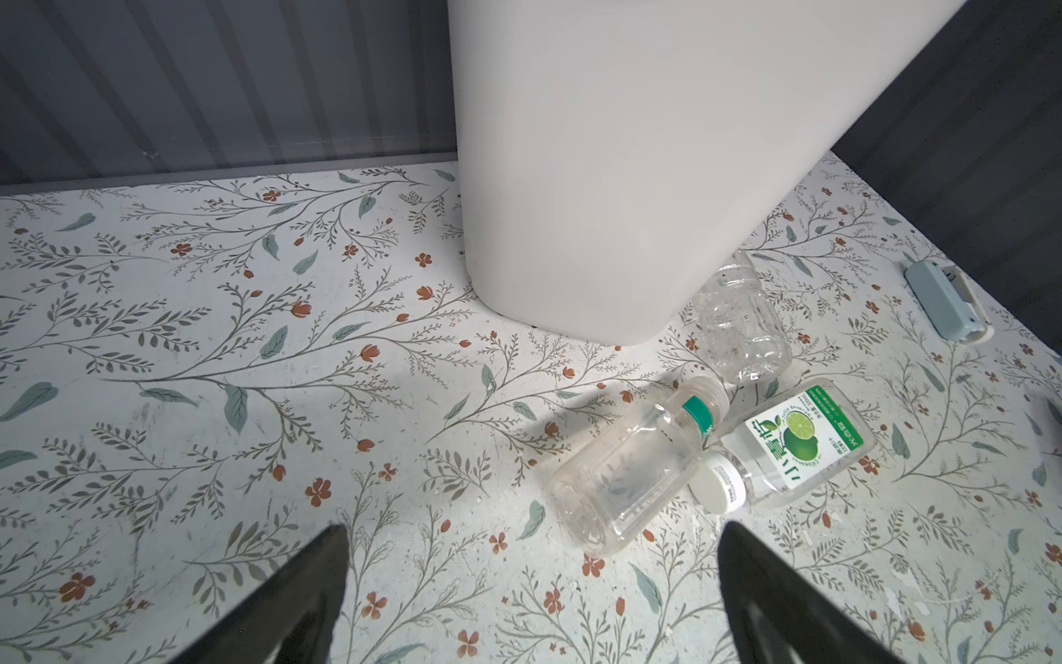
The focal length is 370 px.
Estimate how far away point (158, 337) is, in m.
0.295
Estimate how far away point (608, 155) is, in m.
0.193
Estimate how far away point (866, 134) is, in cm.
63.8
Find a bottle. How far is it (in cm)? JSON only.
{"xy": [621, 478], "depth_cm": 23.0}
